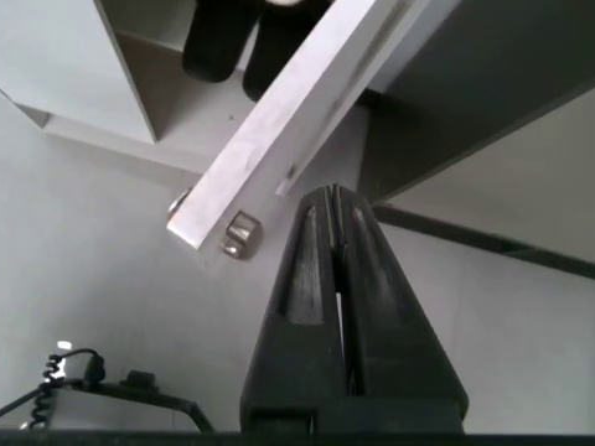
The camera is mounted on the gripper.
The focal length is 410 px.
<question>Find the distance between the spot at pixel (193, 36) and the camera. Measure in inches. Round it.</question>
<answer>Somewhere near 22 in.</answer>
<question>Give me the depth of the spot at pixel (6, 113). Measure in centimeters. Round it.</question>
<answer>About 80 cm.</answer>
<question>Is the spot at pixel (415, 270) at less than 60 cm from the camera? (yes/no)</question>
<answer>No.</answer>
